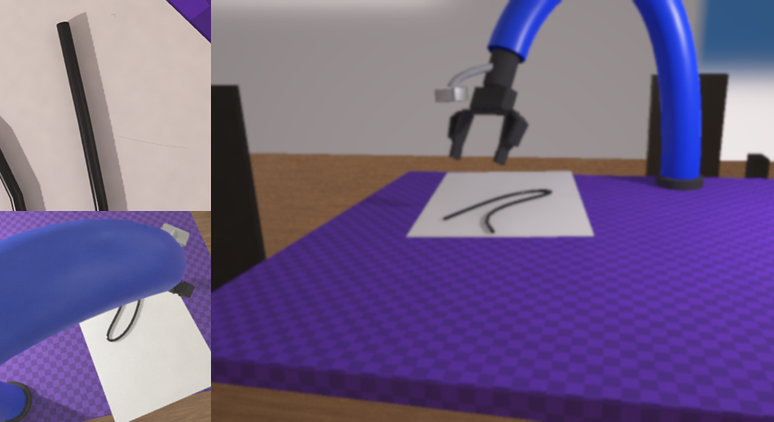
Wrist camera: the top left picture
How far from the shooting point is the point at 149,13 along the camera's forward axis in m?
0.187

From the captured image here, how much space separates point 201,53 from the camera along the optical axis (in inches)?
7.19

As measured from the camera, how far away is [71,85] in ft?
0.595

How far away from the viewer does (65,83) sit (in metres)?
0.188

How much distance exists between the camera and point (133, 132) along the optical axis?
0.183 metres

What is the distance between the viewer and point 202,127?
0.180 metres

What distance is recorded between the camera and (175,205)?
178 millimetres

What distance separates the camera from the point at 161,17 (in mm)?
186

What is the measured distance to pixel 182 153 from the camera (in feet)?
0.589
